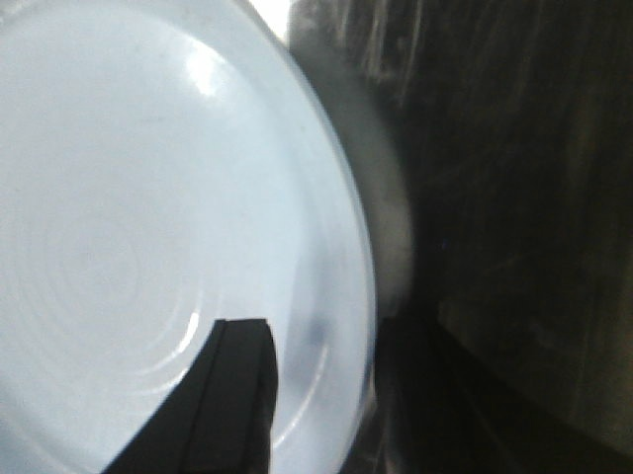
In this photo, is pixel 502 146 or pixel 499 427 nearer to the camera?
pixel 499 427

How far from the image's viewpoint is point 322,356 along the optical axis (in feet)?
0.426

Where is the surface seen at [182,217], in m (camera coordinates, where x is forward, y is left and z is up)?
(0.139, 0.038, 0.001)

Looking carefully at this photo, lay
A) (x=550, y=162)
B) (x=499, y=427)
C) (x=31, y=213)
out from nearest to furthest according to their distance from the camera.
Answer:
1. (x=499, y=427)
2. (x=550, y=162)
3. (x=31, y=213)

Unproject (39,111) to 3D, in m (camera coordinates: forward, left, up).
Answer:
(0.148, 0.083, 0.033)

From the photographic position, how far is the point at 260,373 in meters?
0.087

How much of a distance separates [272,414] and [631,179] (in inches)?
3.48

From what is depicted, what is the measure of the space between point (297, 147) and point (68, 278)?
0.091 meters

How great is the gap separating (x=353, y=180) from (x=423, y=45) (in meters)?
0.034

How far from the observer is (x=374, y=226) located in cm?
12.1

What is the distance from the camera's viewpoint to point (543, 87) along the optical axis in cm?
10.6

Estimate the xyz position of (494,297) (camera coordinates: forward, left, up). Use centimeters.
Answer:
(11.6, -4.2, -1.9)

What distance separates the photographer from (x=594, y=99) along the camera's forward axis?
10.3 centimetres

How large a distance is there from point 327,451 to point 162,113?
102mm

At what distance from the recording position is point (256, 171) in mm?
128

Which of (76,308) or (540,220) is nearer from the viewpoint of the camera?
(540,220)

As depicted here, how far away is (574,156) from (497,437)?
6.5cm

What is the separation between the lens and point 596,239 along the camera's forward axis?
0.107 metres

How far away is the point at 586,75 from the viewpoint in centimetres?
10.3

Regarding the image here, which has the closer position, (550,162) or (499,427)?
(499,427)

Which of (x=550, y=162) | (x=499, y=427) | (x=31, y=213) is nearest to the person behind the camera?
(x=499, y=427)

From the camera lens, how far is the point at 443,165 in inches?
4.50
